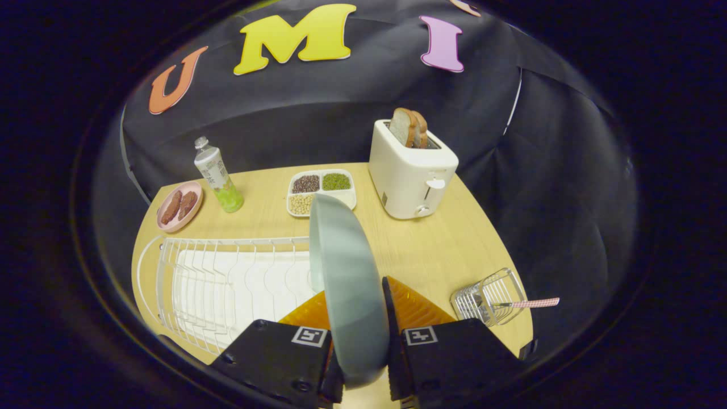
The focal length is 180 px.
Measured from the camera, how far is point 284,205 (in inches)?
16.13

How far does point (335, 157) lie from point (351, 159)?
0.057 m

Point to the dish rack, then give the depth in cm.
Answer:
[227, 284], 23.2 cm

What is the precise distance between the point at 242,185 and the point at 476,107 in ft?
2.859

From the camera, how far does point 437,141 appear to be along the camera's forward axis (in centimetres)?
34.6

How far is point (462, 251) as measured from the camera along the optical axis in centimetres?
35.9

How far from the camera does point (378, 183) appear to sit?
442 millimetres

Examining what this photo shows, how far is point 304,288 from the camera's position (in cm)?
26.5

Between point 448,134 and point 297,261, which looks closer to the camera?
point 297,261

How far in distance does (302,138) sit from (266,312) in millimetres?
537

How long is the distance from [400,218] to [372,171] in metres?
0.168

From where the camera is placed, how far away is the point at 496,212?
738 mm

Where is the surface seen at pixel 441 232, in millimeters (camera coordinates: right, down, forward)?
(167, 62, 397)

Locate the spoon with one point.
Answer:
(528, 303)

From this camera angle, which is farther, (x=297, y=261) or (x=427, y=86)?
(x=427, y=86)

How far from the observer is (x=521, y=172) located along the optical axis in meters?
0.558

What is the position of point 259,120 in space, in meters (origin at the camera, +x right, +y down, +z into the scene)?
(-0.328, -0.304, 0.411)

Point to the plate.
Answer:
(346, 284)

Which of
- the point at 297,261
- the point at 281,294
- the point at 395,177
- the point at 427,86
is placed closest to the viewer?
the point at 281,294

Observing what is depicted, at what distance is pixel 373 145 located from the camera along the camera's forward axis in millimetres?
442
